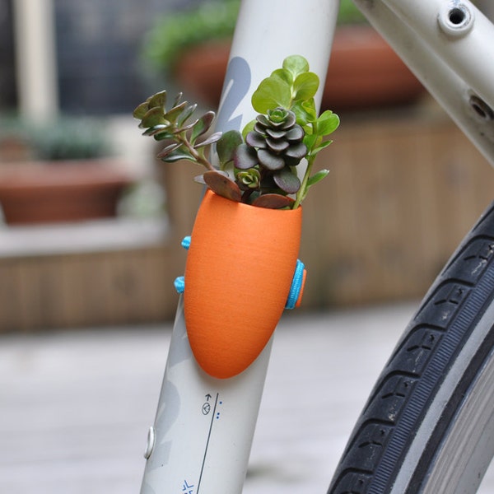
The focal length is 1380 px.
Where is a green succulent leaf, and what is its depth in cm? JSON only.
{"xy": [228, 146], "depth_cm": 56.9}
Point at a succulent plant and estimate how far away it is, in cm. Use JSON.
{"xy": [257, 144], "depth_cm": 55.9}
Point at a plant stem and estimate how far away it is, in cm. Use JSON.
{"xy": [304, 183], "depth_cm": 58.2}
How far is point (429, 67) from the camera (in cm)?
63.7
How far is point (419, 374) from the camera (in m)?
0.604
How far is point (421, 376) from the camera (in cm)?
60.2
